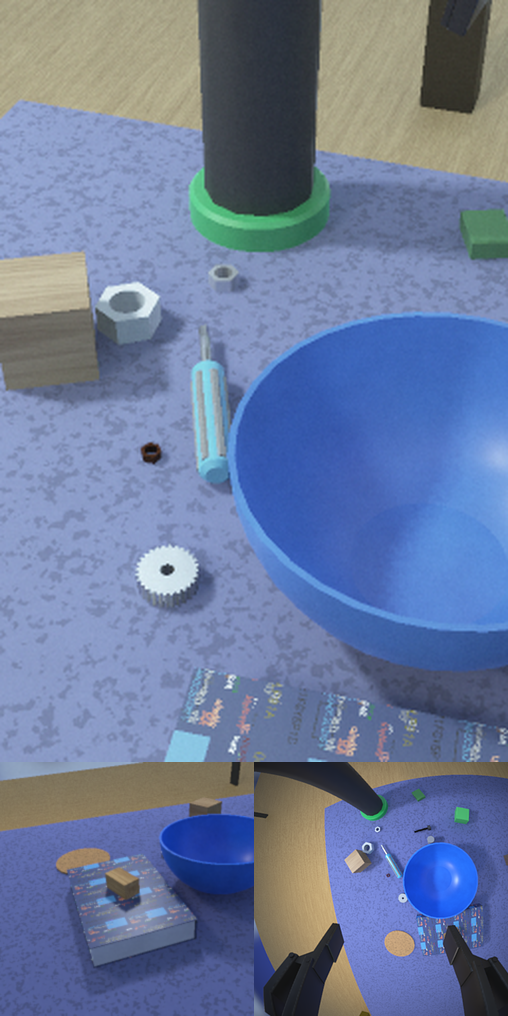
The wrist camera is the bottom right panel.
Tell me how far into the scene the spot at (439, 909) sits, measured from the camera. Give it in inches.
13.1 inches

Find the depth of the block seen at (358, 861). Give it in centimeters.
38.6 centimeters

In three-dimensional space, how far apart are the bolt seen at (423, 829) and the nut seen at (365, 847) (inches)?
7.3 inches

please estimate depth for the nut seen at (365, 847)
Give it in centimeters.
41.6 centimeters

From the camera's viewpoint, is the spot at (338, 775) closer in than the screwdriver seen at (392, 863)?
Yes

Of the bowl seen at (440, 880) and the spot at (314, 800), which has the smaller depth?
The bowl seen at (440, 880)

